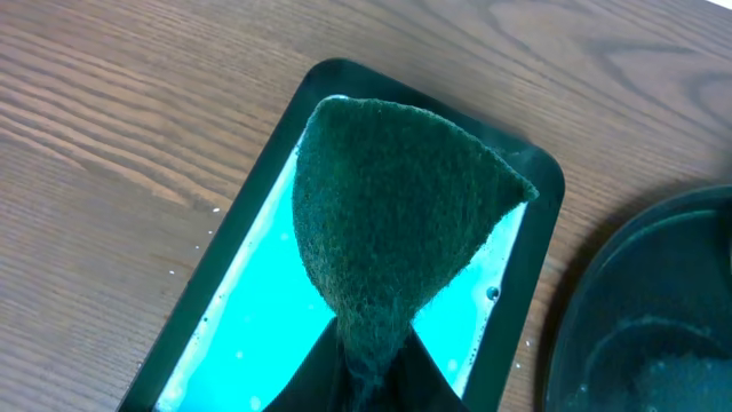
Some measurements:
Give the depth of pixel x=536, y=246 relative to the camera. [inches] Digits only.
9.5
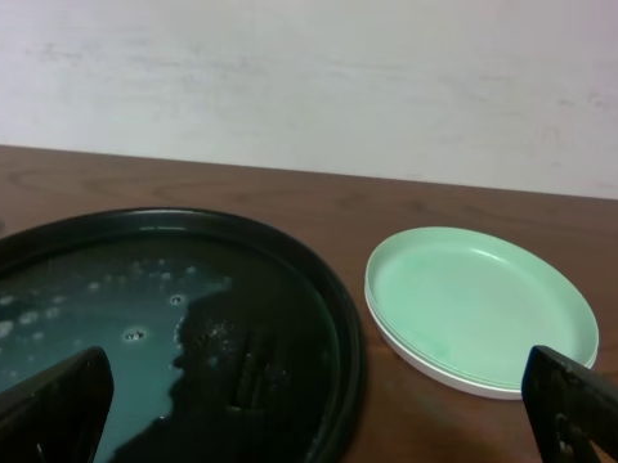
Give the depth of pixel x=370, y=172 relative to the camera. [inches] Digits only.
24.0
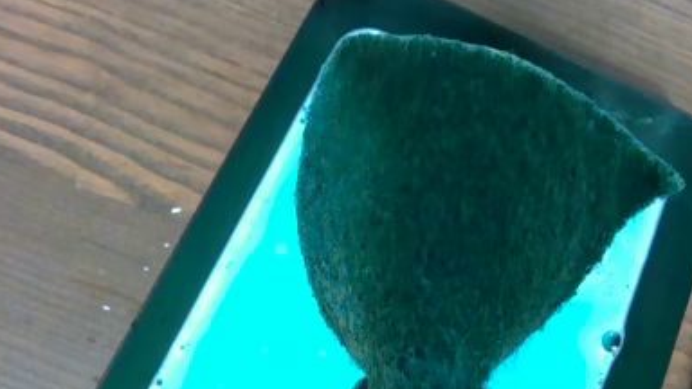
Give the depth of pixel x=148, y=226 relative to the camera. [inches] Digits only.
10.3
